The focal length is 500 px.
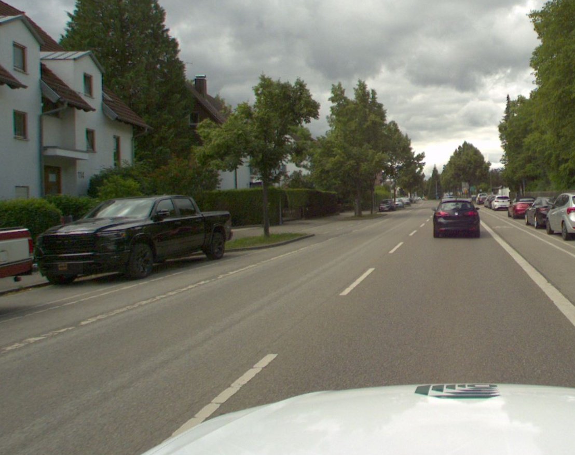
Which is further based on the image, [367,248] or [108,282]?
[367,248]

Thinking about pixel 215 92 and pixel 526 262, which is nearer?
pixel 526 262

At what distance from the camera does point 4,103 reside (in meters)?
21.1

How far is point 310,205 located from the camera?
42.8 meters

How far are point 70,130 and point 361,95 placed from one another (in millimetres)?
21467

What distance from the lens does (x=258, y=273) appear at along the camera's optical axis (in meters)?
11.8

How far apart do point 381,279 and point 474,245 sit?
21.2 feet

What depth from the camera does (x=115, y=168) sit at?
2860 cm

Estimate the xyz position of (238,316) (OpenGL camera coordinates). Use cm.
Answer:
(-56, -117, -744)

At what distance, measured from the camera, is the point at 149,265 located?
13.3 meters

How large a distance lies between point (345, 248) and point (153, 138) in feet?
74.4

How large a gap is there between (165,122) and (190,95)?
130 inches

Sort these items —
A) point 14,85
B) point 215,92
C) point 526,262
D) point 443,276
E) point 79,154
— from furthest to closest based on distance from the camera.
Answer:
point 215,92
point 79,154
point 14,85
point 526,262
point 443,276

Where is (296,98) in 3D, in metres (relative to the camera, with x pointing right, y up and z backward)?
(0.45, 5.25, -21.48)

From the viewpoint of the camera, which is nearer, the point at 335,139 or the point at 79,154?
the point at 79,154

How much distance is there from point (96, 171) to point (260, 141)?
8.85 metres

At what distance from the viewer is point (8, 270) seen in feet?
32.7

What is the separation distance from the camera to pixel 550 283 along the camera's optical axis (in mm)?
7764

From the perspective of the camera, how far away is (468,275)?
361 inches

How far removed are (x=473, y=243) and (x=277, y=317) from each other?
9902mm

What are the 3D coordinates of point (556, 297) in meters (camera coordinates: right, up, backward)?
(3.83, -1.05, -6.63)

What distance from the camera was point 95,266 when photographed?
12.5 metres

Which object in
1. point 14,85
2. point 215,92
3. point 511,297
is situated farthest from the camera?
point 215,92
